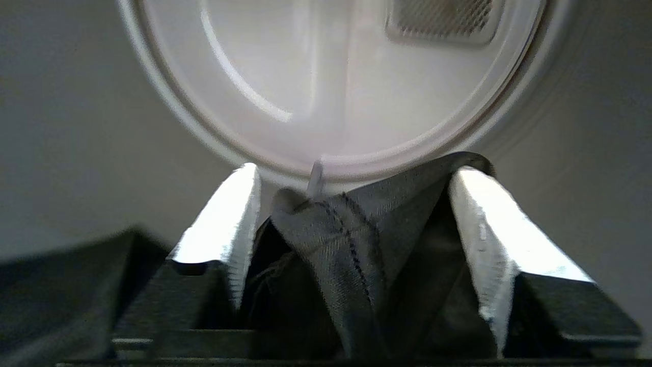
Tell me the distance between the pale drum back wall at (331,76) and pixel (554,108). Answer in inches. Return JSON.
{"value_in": 13.7}
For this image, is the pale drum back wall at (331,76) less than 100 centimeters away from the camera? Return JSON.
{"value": true}
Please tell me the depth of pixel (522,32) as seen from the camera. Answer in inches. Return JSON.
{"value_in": 18.9}
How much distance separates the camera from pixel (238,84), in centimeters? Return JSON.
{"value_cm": 60.8}
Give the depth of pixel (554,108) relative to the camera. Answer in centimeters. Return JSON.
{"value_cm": 48.5}
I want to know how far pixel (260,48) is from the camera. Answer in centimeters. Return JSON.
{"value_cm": 58.0}
